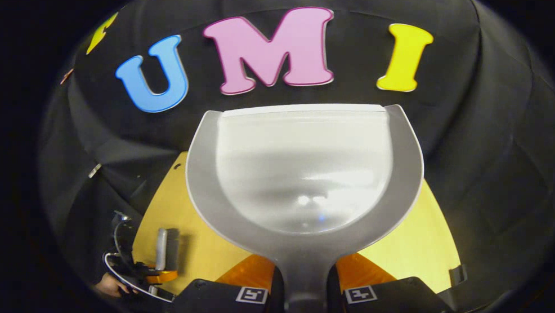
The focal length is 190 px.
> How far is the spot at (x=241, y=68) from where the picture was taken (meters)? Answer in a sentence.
From the viewpoint of this photo, the spot at (x=241, y=68) is 0.471 meters away.
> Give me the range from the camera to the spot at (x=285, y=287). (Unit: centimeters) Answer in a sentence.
Relative to the camera, the spot at (x=285, y=287) sits at a depth of 7.6 centimeters.
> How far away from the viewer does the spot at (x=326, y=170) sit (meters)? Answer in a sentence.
The estimated depth of the spot at (x=326, y=170) from the camera is 0.155 meters.
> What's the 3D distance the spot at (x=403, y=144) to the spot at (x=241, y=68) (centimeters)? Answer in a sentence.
The Euclidean distance from the spot at (x=403, y=144) to the spot at (x=241, y=68) measures 49.5 centimeters.
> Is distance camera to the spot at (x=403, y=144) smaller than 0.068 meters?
no
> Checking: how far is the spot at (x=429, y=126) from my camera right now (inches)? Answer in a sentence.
The spot at (x=429, y=126) is at a depth of 19.6 inches.
